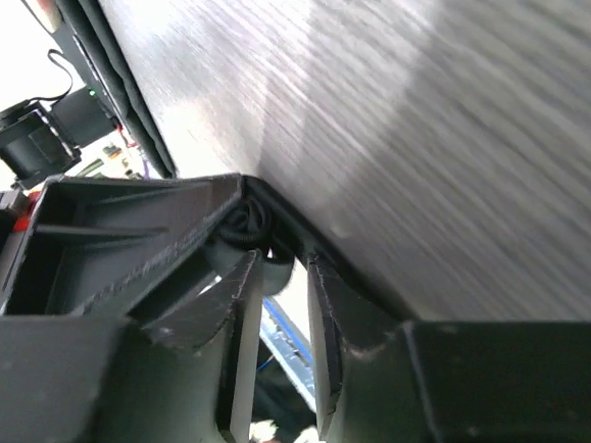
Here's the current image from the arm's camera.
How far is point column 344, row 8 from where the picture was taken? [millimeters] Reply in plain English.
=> It's 66 millimeters away.
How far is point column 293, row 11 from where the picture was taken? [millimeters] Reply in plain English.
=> It's 78 millimeters away.
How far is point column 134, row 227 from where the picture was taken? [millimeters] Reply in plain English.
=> It's 159 millimeters away.
